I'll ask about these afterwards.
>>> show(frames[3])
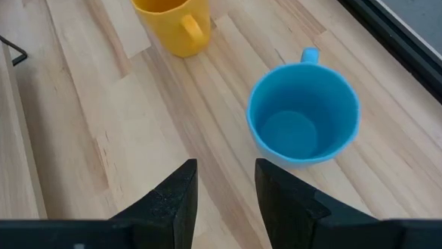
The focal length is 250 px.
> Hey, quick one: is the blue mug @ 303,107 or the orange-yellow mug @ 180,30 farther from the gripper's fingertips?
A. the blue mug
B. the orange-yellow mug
B
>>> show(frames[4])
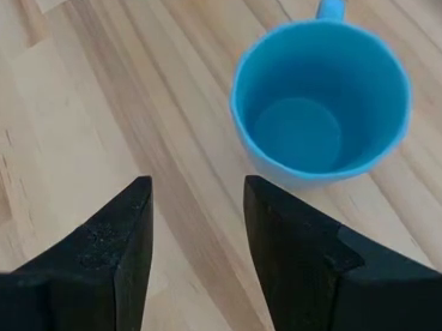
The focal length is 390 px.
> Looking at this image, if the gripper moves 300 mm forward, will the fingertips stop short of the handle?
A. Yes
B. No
B
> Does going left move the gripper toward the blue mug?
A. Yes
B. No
B
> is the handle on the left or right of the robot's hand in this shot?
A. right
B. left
A
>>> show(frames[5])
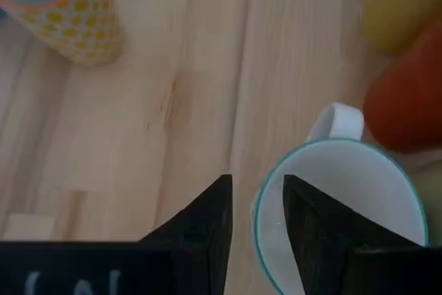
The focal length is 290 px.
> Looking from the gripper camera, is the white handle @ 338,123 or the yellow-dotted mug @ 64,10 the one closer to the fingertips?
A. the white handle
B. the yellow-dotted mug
A
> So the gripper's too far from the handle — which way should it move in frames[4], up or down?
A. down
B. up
B
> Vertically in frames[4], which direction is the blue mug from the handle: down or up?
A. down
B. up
A
